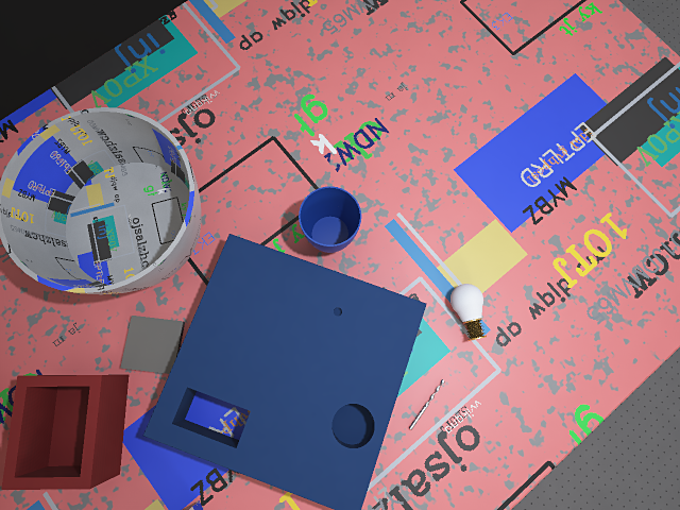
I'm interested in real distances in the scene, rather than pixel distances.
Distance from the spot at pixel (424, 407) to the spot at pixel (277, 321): 14.8 centimeters
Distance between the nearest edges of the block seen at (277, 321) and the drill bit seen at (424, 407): 2.2 centimeters
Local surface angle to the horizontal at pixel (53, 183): 78°
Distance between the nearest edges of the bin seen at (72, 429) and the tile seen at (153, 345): 0.5 centimeters
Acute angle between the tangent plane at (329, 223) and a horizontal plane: 0°
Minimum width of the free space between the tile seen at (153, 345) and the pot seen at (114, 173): 2.1 centimeters
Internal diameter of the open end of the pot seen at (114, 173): 14.7 centimeters
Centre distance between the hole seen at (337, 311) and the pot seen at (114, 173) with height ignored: 21.0 centimeters
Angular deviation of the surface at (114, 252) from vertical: 90°
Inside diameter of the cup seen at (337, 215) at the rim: 5.0 centimeters
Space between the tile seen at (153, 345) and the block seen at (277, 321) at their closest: 0.5 centimeters
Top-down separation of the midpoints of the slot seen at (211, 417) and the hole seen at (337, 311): 13.1 centimeters
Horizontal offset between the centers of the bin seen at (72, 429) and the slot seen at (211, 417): 11.5 centimeters
